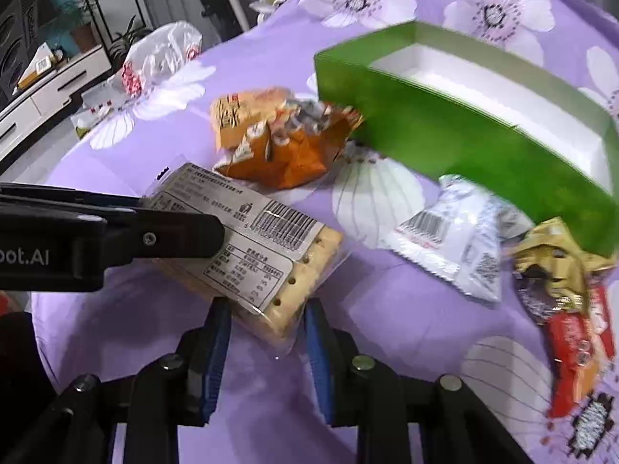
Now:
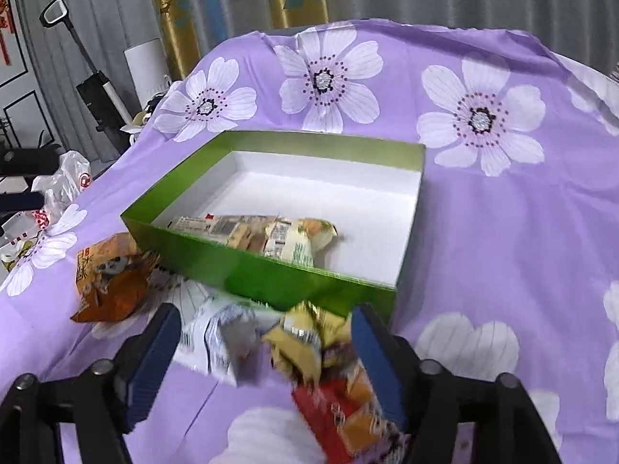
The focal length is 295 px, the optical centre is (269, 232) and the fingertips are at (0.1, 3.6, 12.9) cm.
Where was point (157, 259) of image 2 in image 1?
[360, 119]
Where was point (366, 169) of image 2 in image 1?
[546, 108]
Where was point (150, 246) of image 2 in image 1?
[353, 100]
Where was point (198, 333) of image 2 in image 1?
[458, 222]
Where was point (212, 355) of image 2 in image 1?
[474, 256]
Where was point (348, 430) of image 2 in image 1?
[585, 372]
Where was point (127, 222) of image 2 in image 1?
[323, 64]
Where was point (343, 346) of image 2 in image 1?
[599, 277]
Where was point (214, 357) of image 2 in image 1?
[475, 259]
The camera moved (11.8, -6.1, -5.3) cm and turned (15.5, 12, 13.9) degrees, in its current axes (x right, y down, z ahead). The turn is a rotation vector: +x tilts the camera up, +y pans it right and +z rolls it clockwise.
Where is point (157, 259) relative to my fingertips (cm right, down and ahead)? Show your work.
Match in image 1: (360, 119)
Lens distortion: too large to triangulate
Depth ≈ 27.5 cm
Right of the camera ≈ -11.0 cm
Down from the camera ≈ 2.7 cm
From the fingertips = (right, down, depth) − fingertips = (-11.0, 2.7, 27.5) − (0.1, 3.6, 12.9) = (-11.1, -0.9, 14.6) cm
Between the fingers? no
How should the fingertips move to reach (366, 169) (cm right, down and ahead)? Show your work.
Match in image 1: (546, 108)
Lens distortion: too large to triangulate
Depth ≈ 32.9 cm
Right of the camera ≈ 11.4 cm
Down from the camera ≈ -7.4 cm
From the fingertips = (right, down, depth) − fingertips = (11.4, -7.4, 32.9) − (0.1, 3.6, 12.9) = (11.3, -11.0, 20.0) cm
Between the fingers? no
